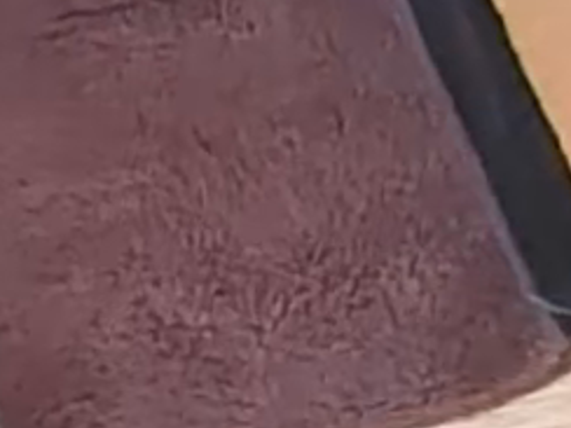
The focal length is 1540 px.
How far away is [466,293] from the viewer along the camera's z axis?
1.259ft

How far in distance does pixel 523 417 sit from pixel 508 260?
0.040 metres

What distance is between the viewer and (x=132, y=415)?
1.216ft

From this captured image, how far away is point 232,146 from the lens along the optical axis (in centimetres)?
39.3

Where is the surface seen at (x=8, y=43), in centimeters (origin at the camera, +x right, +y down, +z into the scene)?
(-7.3, -4.5, 40.1)

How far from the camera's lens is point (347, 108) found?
15.62 inches

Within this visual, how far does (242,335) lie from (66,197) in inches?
2.24

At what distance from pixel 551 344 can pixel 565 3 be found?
0.328 ft

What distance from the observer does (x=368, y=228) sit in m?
0.390

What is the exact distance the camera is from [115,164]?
1.281ft

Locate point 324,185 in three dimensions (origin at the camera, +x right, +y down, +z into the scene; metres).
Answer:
(0.010, -0.007, 0.392)

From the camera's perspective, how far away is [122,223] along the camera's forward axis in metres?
0.385

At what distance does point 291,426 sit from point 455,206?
0.069 meters

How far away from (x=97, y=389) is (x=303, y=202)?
0.070 metres

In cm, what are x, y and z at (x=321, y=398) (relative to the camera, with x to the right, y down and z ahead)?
(0.9, 4.5, 37.7)

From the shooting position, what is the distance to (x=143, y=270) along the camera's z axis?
38.2 cm

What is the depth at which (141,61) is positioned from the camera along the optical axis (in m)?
0.399
